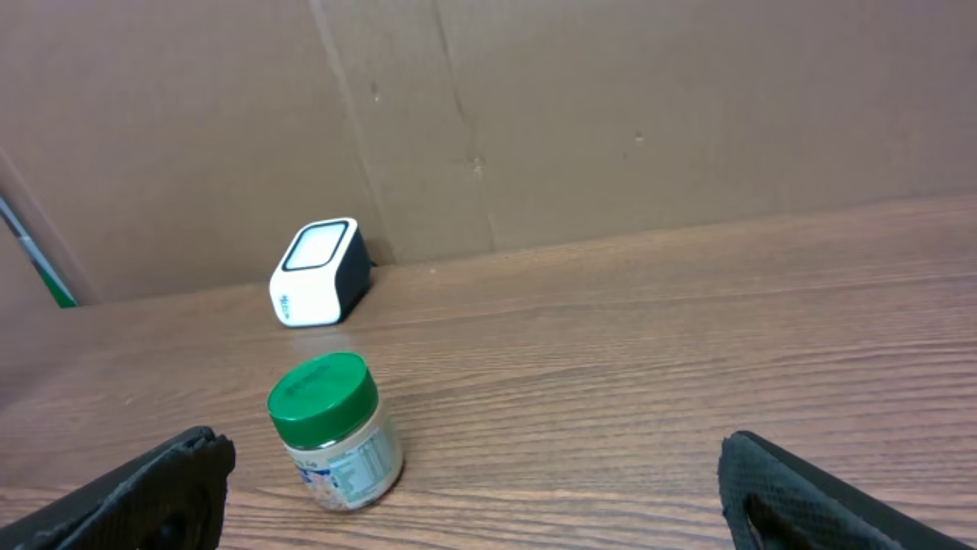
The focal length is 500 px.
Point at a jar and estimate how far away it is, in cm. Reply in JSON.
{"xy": [327, 410], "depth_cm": 29.1}
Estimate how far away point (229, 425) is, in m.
0.45
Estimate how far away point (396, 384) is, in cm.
44.3
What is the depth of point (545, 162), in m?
0.59
